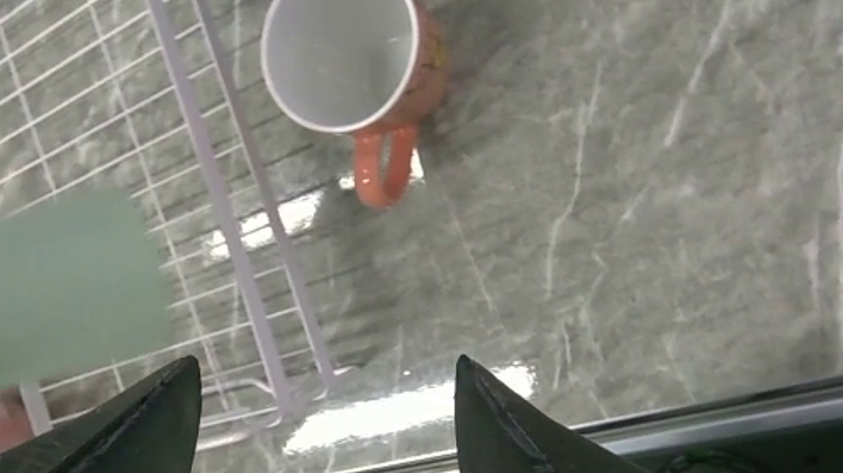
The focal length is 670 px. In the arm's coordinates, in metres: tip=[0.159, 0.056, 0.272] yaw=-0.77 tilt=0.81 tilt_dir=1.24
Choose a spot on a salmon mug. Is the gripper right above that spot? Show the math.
Salmon mug: at (355, 53)
Going straight down, the gripper lands at: (532, 257)
Offset right in the picture ~ -0.109 m
Offset up in the picture ~ 0.123 m
Picture right, in the arm's axes = (cos(yaw), sin(yaw)) = (cos(-0.77), sin(-0.77)) = (0.718, -0.696)
Picture up, in the arm's axes = (-sin(yaw), cos(yaw)) = (0.696, 0.718)
Move = offset right * picture right + offset up * picture up = -0.109 * (0.718, -0.696) + 0.123 * (0.696, 0.718) = (0.007, 0.164) m
Goal = tip + move = (0.159, 0.056) + (0.007, 0.164) = (0.166, 0.220) m
Distance to move = sqrt(0.007**2 + 0.164**2) = 0.164 m
Lined up (within 0.02 m)? 0.164 >= 0.02, so no
